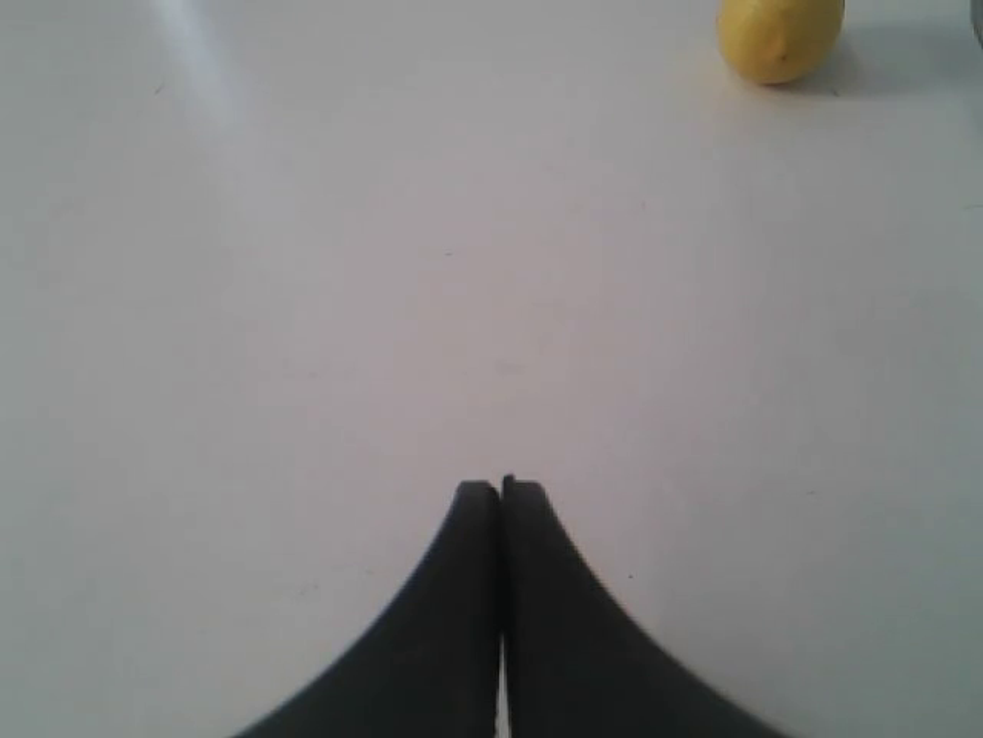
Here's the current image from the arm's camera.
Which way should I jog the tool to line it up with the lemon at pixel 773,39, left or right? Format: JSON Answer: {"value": "right"}
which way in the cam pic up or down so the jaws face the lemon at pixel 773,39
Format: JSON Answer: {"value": "up"}
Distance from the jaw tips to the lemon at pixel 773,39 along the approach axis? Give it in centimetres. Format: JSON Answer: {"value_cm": 26.5}
